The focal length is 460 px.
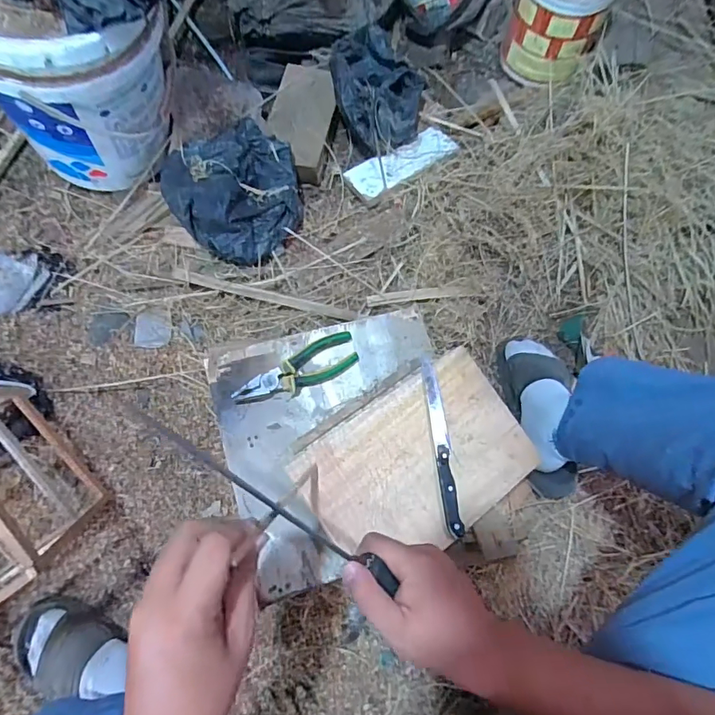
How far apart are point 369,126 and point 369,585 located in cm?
82.0

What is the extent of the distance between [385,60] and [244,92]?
0.280 metres

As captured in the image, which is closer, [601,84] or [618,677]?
[618,677]

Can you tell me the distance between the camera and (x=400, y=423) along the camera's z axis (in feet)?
1.932

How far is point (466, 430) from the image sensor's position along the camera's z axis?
23.91 inches

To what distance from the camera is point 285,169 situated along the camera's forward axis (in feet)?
2.792

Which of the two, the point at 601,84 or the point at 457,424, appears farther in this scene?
the point at 601,84

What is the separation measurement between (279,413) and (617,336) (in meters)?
0.627

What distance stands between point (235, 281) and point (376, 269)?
10.31 inches

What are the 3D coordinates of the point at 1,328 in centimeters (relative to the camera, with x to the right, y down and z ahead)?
(-59.1, -4.8, 77.1)

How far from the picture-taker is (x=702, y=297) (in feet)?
2.544

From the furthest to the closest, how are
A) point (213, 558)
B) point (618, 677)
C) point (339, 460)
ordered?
1. point (339, 460)
2. point (618, 677)
3. point (213, 558)

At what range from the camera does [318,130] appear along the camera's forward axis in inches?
35.99

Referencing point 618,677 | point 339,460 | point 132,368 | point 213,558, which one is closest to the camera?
point 213,558

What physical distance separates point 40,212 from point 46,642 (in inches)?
29.54

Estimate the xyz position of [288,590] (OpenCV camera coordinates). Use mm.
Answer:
(-81, 274, 546)

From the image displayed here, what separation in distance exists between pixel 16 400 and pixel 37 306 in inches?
8.32

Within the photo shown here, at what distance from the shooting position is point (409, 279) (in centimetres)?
86.7

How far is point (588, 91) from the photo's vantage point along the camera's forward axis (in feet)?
2.862

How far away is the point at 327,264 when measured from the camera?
88.4 centimetres

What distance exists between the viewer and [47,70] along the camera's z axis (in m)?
0.593

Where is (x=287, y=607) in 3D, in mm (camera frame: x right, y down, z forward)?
(-104, 368, 682)

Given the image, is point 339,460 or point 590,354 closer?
point 339,460
